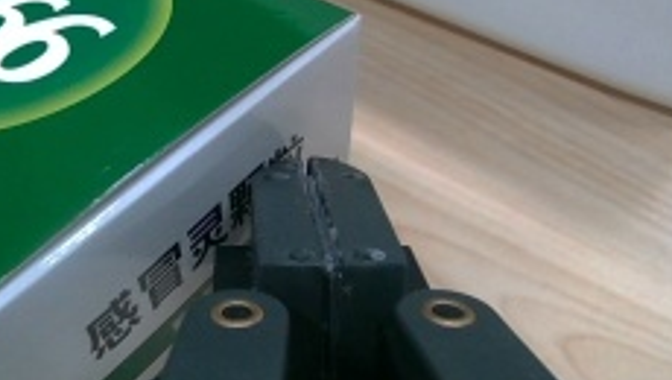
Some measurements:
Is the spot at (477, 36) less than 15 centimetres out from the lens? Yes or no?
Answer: no
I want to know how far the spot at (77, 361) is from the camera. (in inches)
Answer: 3.5 inches
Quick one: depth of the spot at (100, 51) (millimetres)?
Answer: 106 millimetres
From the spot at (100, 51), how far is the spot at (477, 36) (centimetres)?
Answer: 15.0 centimetres
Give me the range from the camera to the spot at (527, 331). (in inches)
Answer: 5.8 inches
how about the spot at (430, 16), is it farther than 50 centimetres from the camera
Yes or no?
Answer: no
